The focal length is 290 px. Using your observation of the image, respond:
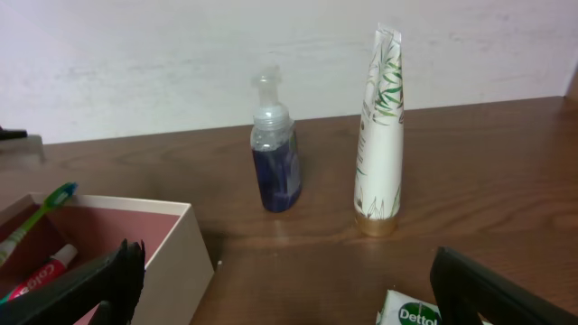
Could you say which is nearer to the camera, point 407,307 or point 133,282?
point 133,282

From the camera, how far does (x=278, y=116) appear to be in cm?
32.5

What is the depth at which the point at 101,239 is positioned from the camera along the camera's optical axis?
30.4 centimetres

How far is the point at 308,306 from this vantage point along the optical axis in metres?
0.259

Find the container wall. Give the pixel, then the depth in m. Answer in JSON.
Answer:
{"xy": [167, 265], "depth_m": 0.217}

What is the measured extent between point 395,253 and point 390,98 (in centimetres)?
15.8

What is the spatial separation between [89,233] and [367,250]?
11.39 inches

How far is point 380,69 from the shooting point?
0.249 metres

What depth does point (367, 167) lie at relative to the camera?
0.284 meters

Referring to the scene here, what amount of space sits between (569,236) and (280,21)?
18.87 inches

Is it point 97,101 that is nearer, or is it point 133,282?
point 133,282

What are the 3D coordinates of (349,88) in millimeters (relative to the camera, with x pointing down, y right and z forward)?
(-139, 121, 563)

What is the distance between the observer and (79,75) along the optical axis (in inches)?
21.56

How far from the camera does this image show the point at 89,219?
29.0 cm

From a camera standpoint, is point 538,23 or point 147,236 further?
point 538,23

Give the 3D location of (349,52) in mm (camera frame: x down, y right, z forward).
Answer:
(-196, 115, 528)

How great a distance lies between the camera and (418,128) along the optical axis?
20.75 inches

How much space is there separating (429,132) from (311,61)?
0.245m
